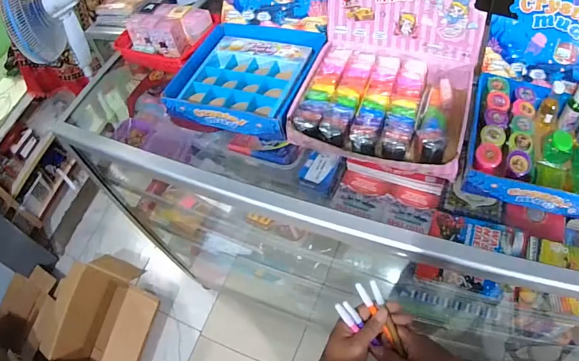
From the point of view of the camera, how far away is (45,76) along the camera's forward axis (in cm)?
157.4

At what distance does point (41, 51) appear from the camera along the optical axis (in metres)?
1.199

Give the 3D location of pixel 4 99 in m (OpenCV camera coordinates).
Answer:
(-1.438, -0.368, 1.549)

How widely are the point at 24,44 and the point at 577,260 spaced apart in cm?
168.9

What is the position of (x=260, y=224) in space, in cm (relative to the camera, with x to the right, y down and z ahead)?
(-6.1, 9.2, 81.2)

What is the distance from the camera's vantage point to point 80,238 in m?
1.858

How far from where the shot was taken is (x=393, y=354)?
0.484 meters

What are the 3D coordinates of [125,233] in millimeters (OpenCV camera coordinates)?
(-838, 277, 1866)

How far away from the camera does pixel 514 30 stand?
541mm

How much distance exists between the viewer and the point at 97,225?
185.8 cm

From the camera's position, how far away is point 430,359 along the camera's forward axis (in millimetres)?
454

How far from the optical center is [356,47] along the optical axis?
0.685m

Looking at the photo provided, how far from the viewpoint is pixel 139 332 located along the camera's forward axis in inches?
50.70
